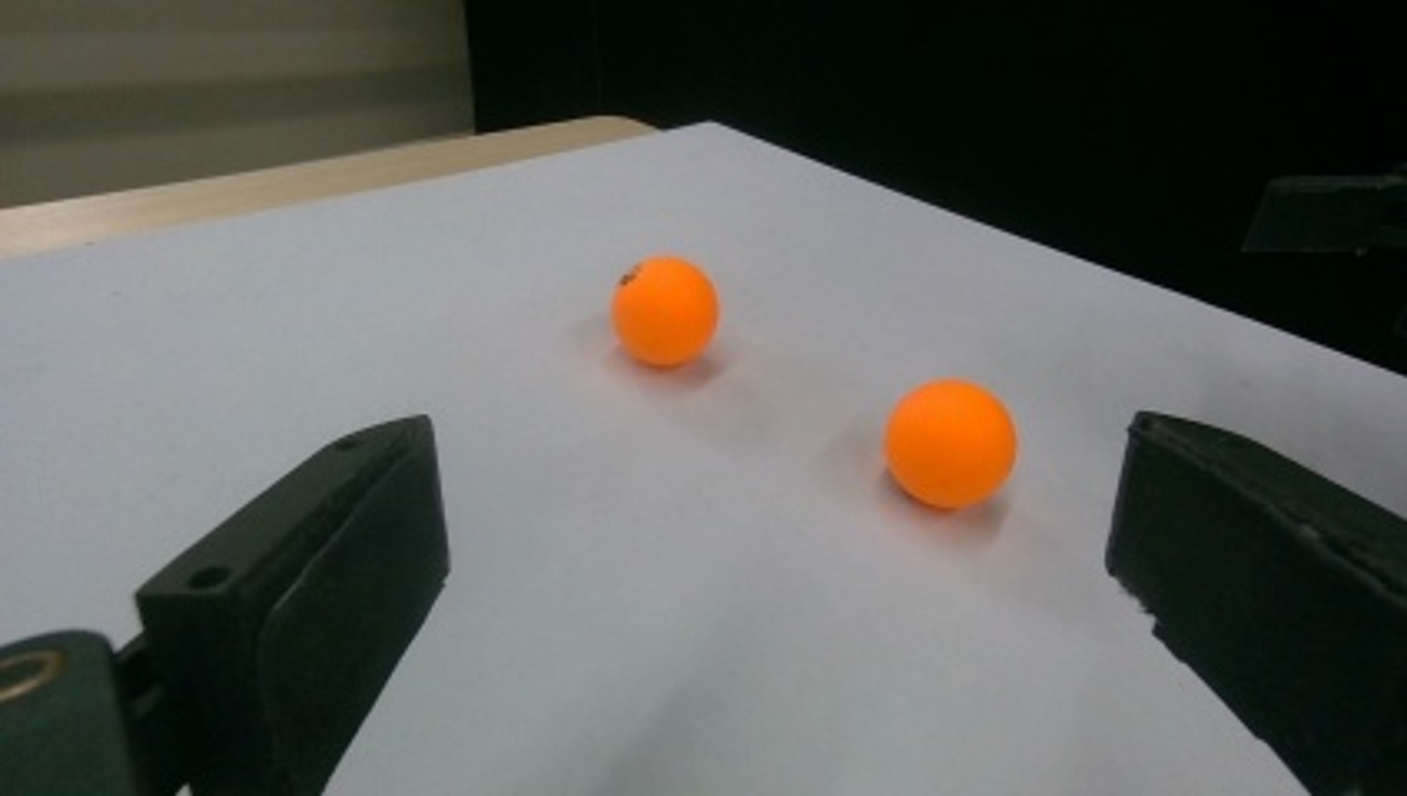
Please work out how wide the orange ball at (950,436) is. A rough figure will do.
4 cm.
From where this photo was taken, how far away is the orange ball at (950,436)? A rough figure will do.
21 cm.
